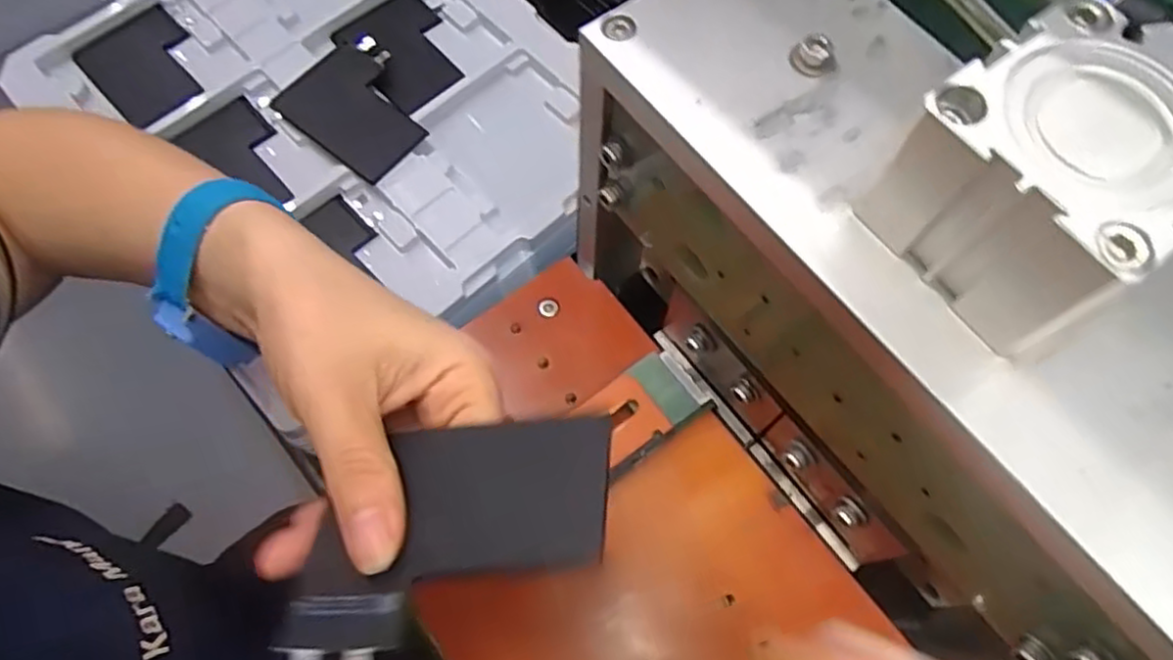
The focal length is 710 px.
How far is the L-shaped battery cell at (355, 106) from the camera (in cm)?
43.1
